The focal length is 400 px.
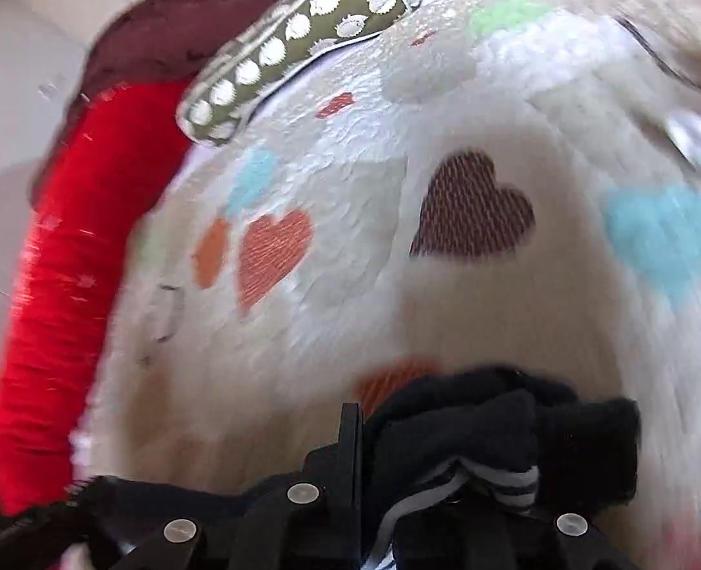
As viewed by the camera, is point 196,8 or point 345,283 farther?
point 196,8

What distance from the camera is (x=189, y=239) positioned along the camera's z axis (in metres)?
0.472

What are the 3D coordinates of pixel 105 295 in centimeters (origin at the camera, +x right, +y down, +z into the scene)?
(-40.6, 1.1, 56.6)

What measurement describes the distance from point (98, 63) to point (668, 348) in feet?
3.253

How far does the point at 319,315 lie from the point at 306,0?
1.270 ft

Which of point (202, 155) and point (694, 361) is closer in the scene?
point (694, 361)

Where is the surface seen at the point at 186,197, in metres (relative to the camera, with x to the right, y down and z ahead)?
(-0.244, -0.132, 0.542)

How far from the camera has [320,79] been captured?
43.5cm

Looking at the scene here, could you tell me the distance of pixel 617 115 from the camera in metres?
0.157

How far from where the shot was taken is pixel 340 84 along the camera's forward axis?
38.4cm

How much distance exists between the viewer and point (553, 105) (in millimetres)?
189

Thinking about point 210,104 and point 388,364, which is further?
point 210,104

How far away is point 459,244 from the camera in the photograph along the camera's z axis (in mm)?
198

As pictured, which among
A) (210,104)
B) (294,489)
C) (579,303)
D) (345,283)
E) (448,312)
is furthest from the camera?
(210,104)

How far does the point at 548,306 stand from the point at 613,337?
0.033 metres

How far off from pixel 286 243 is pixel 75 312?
1.452 ft

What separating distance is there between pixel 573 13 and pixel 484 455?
310 mm

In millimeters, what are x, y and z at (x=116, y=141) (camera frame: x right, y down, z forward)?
(-429, -269, 601)

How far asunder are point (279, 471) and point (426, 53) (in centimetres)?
34.9

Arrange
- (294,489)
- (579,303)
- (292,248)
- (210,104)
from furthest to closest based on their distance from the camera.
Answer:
(210,104) → (292,248) → (579,303) → (294,489)

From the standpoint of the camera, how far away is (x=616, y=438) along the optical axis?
0.283ft

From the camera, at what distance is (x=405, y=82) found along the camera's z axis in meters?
0.303

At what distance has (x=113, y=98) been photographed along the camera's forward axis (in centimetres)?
62.2
